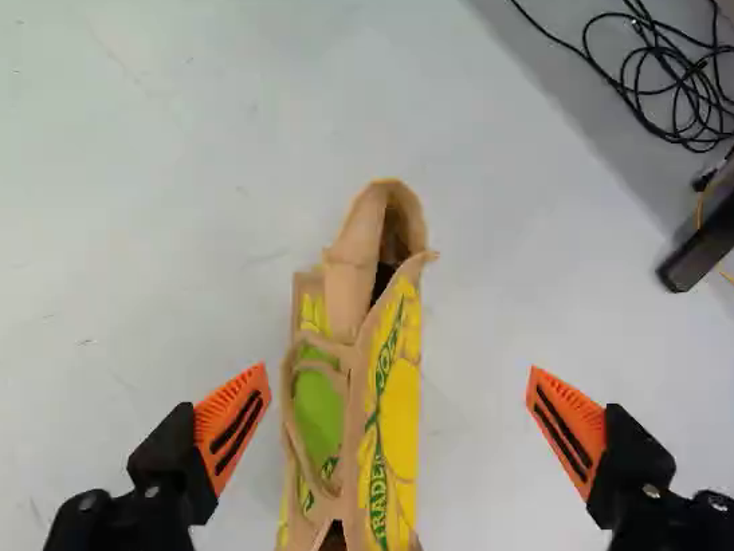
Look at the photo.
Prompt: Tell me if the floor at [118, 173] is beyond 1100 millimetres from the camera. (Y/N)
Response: N

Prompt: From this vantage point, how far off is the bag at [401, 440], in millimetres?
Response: ~426 millimetres

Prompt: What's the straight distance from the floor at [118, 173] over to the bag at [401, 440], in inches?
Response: ~25.6 inches

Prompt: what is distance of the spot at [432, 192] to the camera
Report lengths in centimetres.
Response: ~62.8 centimetres

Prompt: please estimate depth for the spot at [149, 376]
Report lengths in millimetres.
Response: ~569 millimetres

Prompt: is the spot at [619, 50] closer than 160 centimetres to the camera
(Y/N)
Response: Y

